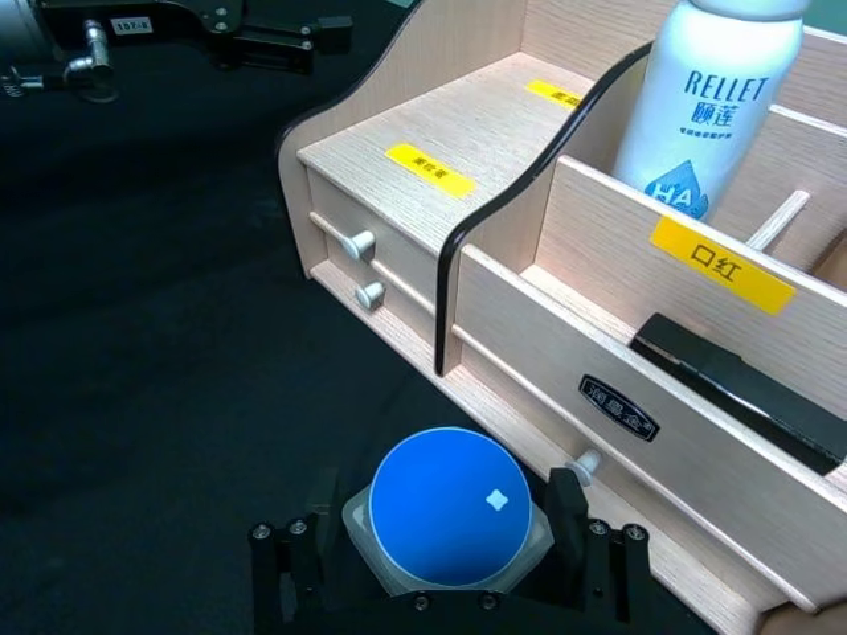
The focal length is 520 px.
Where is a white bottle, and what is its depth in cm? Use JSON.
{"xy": [724, 53], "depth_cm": 15.8}
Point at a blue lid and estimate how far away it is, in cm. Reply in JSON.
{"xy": [451, 503], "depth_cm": 17.0}
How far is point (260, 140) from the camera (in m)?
0.414
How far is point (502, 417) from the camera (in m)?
0.245
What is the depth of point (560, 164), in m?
0.213
